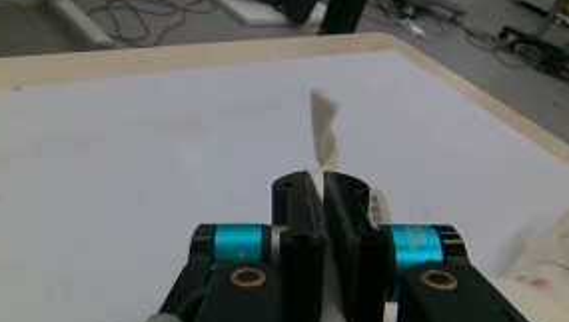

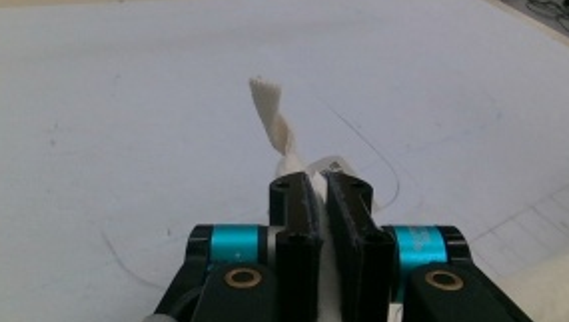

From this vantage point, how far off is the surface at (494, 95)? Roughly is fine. Approximately 13 inches.
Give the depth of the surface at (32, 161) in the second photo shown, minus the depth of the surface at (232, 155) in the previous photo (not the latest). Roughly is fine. -4 inches.
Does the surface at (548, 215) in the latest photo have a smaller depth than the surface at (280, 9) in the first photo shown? Yes.
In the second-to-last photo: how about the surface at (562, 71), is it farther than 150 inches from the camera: No.
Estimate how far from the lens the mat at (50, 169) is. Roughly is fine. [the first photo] Approximately 9 inches.
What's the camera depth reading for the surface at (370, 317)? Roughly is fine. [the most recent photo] Approximately 3 inches.
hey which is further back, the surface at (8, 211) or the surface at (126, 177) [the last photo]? The surface at (126, 177).
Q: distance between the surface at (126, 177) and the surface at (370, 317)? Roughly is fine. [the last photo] Approximately 5 inches.
